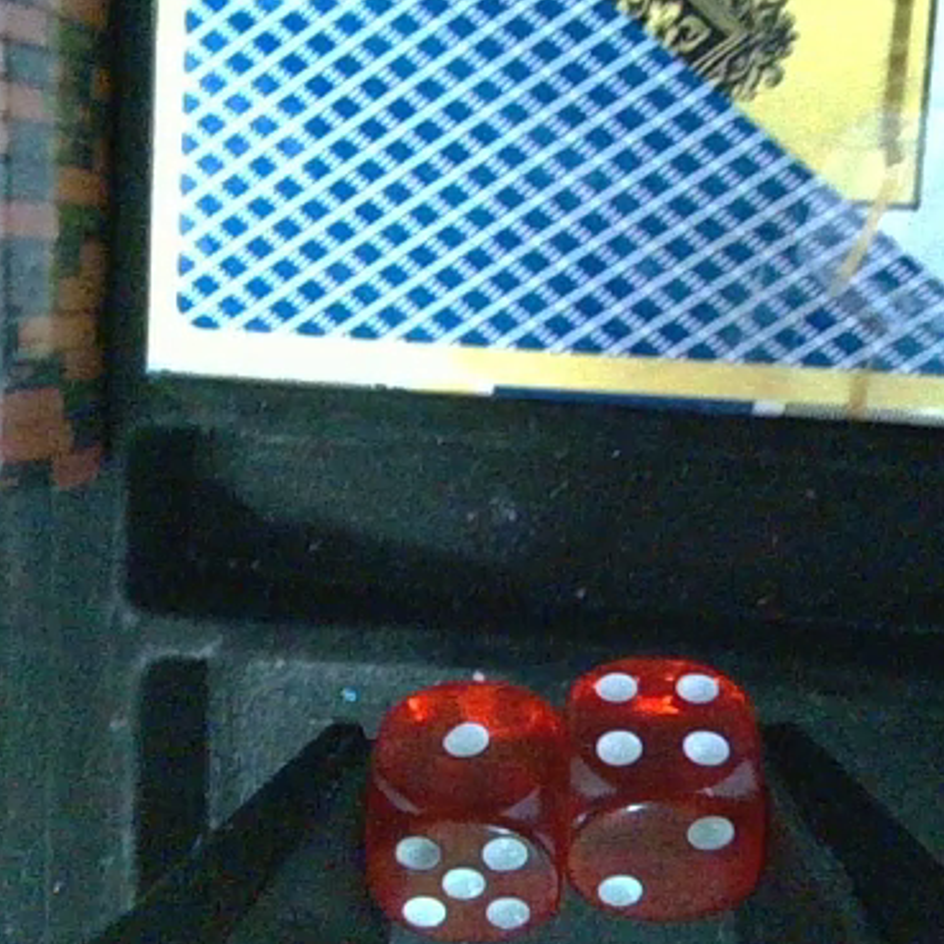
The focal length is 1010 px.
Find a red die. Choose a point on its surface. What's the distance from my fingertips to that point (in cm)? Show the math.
Where the fingertips would meet: at (562, 773), depth ≈ 9.5 cm
Red die: at (666, 848), depth ≈ 8.0 cm
Forward = object depth - fingertip depth = 8.0 - 9.5 = -1.5 cm
Right of the fingertips ≈ 0.8 cm
Down from the fingertips ≈ 0.1 cm
Total distance = sqrt(forward^2 + right^2 + down^2) = sqrt((-1.5)^2 + 0.8^2 + 0.1^2) = 1.7 cm
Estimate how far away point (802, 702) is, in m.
0.101
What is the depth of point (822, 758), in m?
0.080
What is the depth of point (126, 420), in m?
0.102
